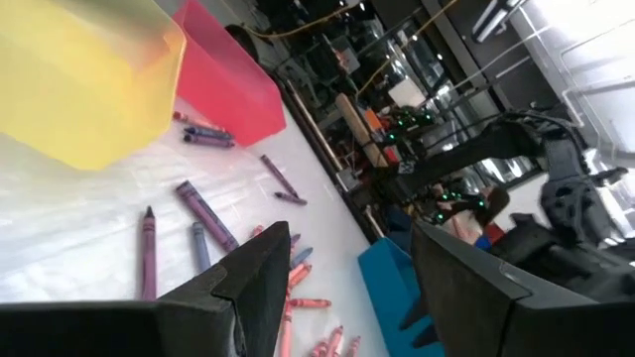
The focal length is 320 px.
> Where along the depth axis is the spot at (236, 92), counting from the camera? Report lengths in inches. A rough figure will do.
It's about 16 inches away.
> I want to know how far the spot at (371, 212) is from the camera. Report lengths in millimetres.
Looks like 809 millimetres.
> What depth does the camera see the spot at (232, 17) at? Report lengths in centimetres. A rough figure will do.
341 centimetres, roughly.
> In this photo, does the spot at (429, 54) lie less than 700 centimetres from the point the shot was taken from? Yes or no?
yes
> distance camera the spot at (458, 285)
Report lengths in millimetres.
Somewhere near 75 millimetres.
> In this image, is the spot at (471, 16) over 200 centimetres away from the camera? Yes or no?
yes
